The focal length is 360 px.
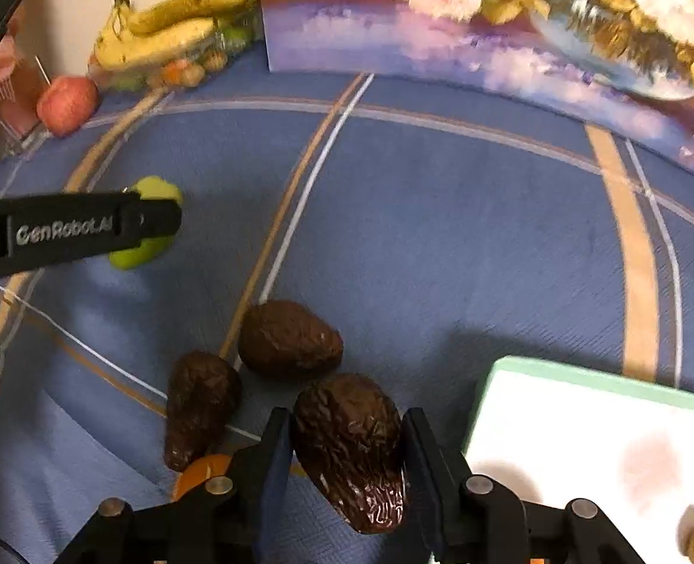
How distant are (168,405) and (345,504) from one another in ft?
0.275

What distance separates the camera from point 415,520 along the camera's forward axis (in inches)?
4.76

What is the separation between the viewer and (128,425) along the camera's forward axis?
14.7cm

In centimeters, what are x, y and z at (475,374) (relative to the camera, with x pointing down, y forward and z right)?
(3.9, 14.8, 5.7)

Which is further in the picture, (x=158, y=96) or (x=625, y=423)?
(x=158, y=96)

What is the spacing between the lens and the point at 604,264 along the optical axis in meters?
0.166

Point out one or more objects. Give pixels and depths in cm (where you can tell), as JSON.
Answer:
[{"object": "pear", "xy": [157, 192]}, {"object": "dark wrinkled avocado", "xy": [348, 439], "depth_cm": 10.0}]

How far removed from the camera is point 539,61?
0.221 metres

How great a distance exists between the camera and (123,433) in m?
0.146

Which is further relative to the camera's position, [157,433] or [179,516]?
[157,433]

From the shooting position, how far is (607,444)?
0.404 feet

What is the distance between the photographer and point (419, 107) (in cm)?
24.6

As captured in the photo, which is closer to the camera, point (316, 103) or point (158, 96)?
point (316, 103)

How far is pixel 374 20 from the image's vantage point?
0.794ft

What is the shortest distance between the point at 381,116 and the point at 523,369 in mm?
196

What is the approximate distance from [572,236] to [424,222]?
3.44 inches

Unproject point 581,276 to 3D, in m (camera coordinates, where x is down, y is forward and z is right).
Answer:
(-0.006, 0.164, 0.125)

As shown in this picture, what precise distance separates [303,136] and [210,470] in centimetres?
20.8
